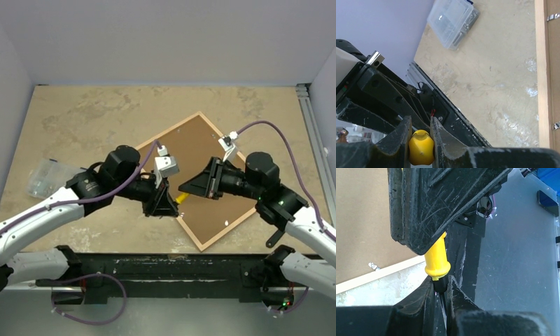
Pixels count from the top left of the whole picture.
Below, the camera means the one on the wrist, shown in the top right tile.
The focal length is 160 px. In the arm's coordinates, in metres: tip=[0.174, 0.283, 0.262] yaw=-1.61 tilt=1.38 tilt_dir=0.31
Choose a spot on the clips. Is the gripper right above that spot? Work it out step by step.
Clips: at (559, 124)
Going straight down, the gripper lands at: (546, 133)
Error right in the picture ~ 0.015 m
Error up in the picture ~ 0.012 m
Picture right, in the arm's axes = (cos(yaw), sin(yaw)) = (cos(-1.61), sin(-1.61)) = (-0.039, -0.999)
Picture up, in the arm's axes = (-sin(yaw), cos(yaw)) = (0.999, -0.039)
Move = error right * picture right + error up * picture up = 0.015 * (-0.039, -0.999) + 0.012 * (0.999, -0.039) = (0.011, -0.015) m
Target = tip + move = (0.174, 0.283) + (0.011, -0.015) = (0.185, 0.268) m
Length of the move = sqrt(0.011**2 + (-0.015)**2) = 0.019 m
Lined up (within 0.02 m)? 0.019 < 0.02, so yes
